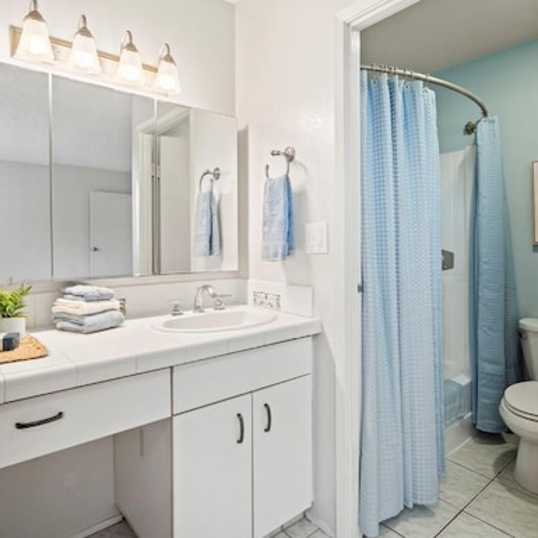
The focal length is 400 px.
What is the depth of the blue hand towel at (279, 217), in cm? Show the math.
Edges: (278, 176), (277, 260)
Actual size ≈ 36.9 cm
Size in the image = sqrt((278 - 277)^2 + (260 - 176)^2) = 84 px
Depth = focal length * actual size / size in the image = 400 * 36.9 / 84 = 175.7 cm
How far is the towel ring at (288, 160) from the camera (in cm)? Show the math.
Edges: (269, 153), (296, 153)
Actual size ≈ 12.0 cm
Size in the image = 296 - 269 = 27 px
Depth = focal length * actual size / size in the image = 400 * 12.0 / 27 = 177.8 cm
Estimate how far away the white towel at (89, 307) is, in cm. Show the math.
Edges: (51, 306), (120, 307)
Actual size ≈ 25.4 cm
Size in the image = sqrt((120 - 51)^2 + (307 - 306)^2) = 69 px
Depth = focal length * actual size / size in the image = 400 * 25.4 / 69 = 147.2 cm
